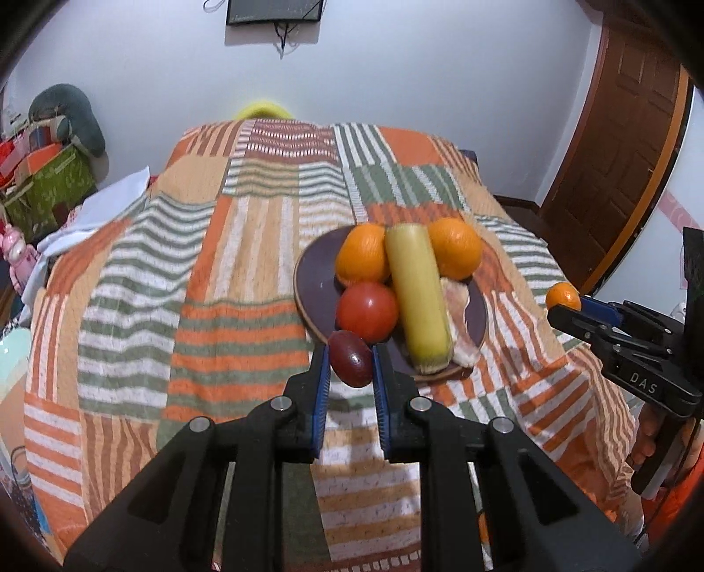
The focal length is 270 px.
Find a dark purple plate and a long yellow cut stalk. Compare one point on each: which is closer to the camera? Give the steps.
Dark purple plate: at (316, 288), depth ≈ 24.3 cm
Long yellow cut stalk: at (409, 251), depth ≈ 19.4 cm
Depths: 19.4 < 24.3
Closer: long yellow cut stalk
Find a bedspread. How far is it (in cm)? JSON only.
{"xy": [170, 318], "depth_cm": 19.2}
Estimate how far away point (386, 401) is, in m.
0.079
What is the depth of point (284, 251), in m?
0.278
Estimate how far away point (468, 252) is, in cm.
25.1
